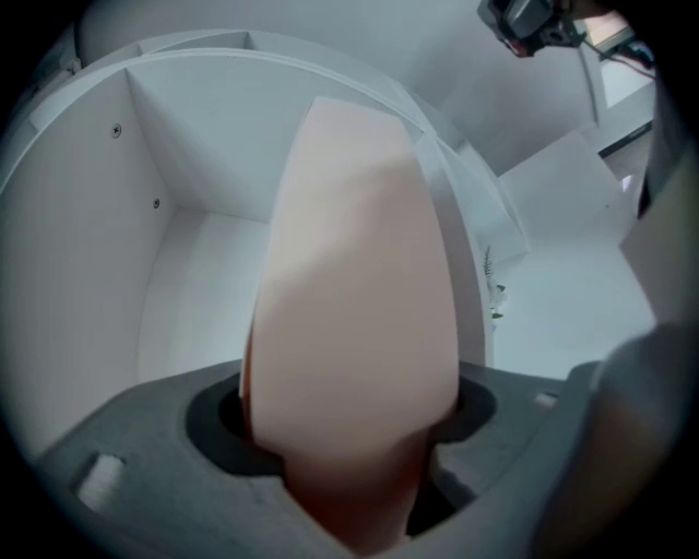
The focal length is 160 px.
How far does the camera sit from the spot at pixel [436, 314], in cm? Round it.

7

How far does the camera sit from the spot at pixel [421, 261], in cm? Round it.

7

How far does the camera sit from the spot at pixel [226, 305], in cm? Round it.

20

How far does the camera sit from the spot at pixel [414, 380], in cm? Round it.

6

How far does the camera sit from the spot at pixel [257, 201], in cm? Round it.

21

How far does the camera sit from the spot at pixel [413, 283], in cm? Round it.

7

